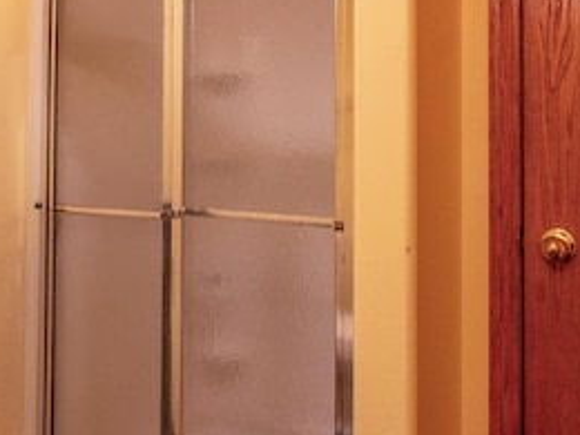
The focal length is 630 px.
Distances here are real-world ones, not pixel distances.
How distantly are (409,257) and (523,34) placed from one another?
51cm

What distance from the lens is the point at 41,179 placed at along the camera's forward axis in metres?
1.95

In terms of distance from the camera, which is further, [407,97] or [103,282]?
[103,282]

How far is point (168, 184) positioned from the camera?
5.73 feet

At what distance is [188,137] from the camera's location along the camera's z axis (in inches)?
67.7

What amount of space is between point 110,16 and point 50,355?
1.10 metres

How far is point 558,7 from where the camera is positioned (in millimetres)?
1272

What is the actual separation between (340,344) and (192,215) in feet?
1.74

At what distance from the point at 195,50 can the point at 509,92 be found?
81cm

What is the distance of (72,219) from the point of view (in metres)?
1.97

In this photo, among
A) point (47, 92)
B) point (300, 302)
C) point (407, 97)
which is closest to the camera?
point (407, 97)

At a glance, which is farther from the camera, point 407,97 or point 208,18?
point 208,18

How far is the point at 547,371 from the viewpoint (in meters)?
1.35

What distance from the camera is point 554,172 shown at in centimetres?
131

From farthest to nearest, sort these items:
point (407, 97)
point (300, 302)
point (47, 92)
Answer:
point (47, 92), point (300, 302), point (407, 97)

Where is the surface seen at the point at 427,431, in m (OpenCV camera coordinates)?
(0.25, 0.40, 1.32)

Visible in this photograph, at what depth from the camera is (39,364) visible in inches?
78.9

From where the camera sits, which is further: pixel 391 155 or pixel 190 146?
pixel 190 146

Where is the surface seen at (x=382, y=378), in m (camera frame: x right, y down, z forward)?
(0.16, 0.30, 1.28)

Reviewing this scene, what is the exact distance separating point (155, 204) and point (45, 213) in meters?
0.42

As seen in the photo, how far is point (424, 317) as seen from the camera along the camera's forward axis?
130 centimetres

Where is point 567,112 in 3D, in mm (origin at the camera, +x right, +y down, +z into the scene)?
(522, -209, 1286)

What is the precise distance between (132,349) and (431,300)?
0.98 meters
